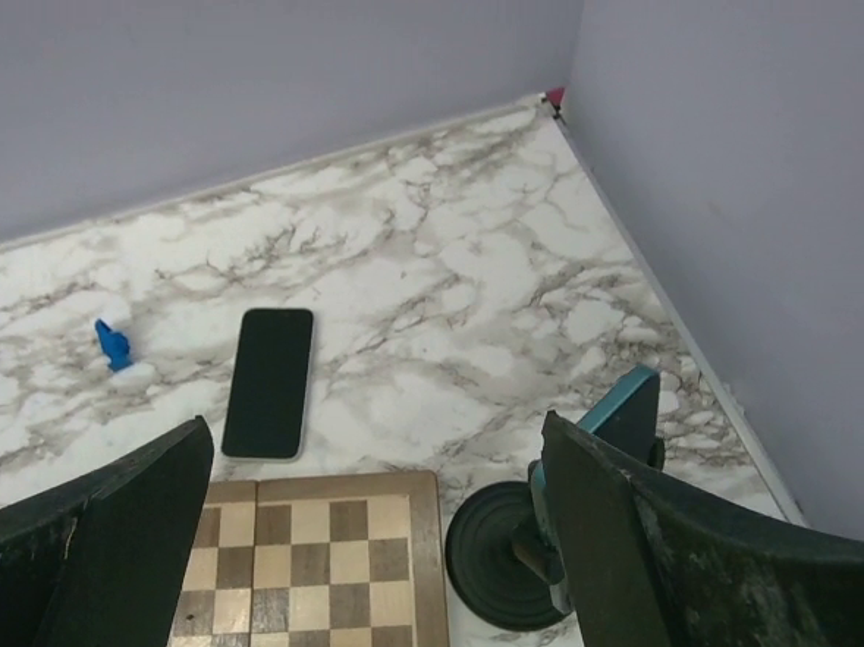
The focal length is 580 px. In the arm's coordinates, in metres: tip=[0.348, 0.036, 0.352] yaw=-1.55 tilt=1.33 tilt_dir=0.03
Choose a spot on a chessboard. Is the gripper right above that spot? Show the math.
Chessboard: pixel (311, 605)
Spot straight below the gripper: (417, 568)
Error right in the image ≈ -0.079 m
Error up in the image ≈ -0.025 m
Image right, in the arm's axes = (cos(yaw), sin(yaw)) = (cos(-1.55), sin(-1.55)) = (0.021, -1.000)
Image up, in the arm's axes = (-sin(yaw), cos(yaw)) = (1.000, 0.021)
Move = error right * image right + error up * image up = -0.079 * (0.021, -1.000) + (-0.025) * (1.000, 0.021) = (-0.027, 0.078) m
Goal = tip + move = (0.348, 0.036) + (-0.027, 0.078) = (0.321, 0.114) m
Distance to move = sqrt((-0.027)^2 + 0.078^2) = 0.083 m
Lined up (within 0.02 m)? 0.083 >= 0.02, so no
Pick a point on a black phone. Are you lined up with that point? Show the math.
Black phone: pixel (275, 338)
Spot straight below the gripper: (417, 568)
Error right in the image ≈ -0.127 m
Error up in the image ≈ 0.206 m
Image right, in the arm's axes = (cos(yaw), sin(yaw)) = (cos(-1.55), sin(-1.55)) = (0.021, -1.000)
Image up, in the arm's axes = (-sin(yaw), cos(yaw)) = (1.000, 0.021)
Move = error right * image right + error up * image up = -0.127 * (0.021, -1.000) + 0.206 * (1.000, 0.021) = (0.203, 0.131) m
Goal = tip + move = (0.348, 0.036) + (0.203, 0.131) = (0.551, 0.167) m
Distance to move = sqrt(0.203^2 + 0.131^2) = 0.242 m
Lined up (within 0.02 m)? 0.242 >= 0.02, so no
